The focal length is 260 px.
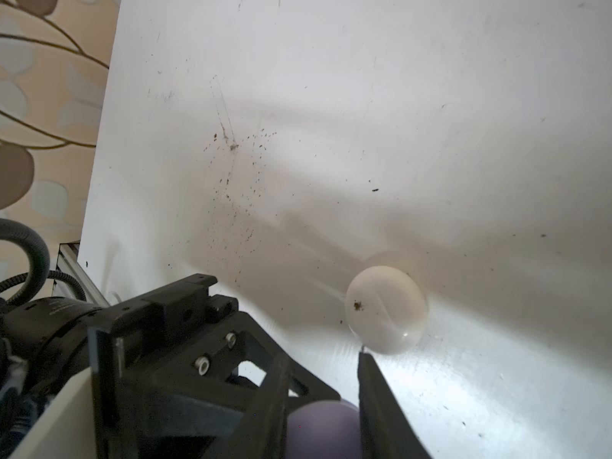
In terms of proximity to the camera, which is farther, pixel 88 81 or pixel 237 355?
pixel 88 81

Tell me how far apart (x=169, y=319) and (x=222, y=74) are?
22.6 centimetres

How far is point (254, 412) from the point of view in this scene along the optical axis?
7.1cm

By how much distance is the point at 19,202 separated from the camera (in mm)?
454

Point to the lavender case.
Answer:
(322, 429)

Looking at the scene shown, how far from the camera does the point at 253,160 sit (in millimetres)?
230

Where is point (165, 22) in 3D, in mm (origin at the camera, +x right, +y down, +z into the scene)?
(-170, -235, 317)

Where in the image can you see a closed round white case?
[386, 310]

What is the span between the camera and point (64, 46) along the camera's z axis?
1.432 ft

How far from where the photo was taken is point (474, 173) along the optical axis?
0.454 feet

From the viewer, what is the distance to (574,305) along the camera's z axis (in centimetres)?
11.6

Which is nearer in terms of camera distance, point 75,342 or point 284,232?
point 75,342

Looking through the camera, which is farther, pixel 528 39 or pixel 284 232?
pixel 284 232

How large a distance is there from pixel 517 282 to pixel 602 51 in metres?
0.109

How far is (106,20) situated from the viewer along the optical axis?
46.3 centimetres

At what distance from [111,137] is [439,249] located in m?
0.455

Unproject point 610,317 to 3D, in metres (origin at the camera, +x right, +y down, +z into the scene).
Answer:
(0.137, 0.037, 0.109)

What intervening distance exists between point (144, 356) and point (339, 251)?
121 mm

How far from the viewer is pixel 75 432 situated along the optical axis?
0.350 ft
